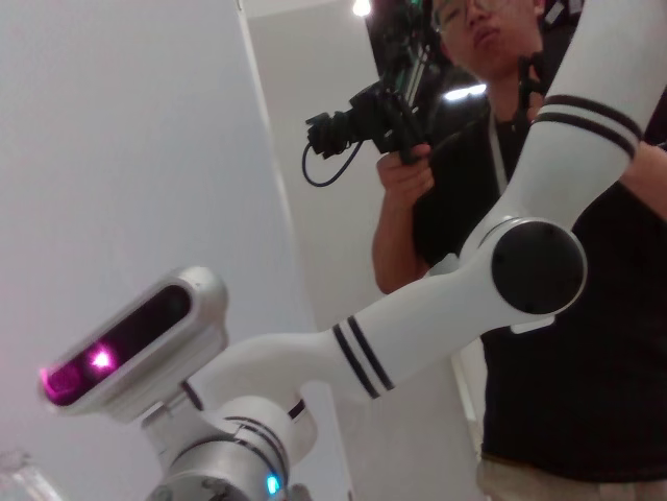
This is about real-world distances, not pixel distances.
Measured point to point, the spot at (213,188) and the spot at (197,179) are 2 cm apart.
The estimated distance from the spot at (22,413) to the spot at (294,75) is 143 cm.
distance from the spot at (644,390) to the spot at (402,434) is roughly 90 cm
